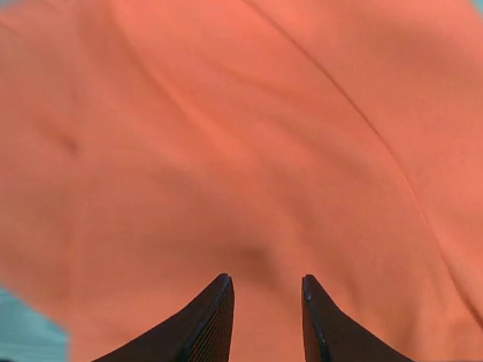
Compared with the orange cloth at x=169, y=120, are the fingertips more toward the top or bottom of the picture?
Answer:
bottom
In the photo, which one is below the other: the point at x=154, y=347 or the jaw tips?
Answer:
the point at x=154, y=347
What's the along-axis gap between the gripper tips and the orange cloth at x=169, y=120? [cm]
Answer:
5.6 centimetres
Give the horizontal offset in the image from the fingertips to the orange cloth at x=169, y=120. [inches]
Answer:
1.4 inches left
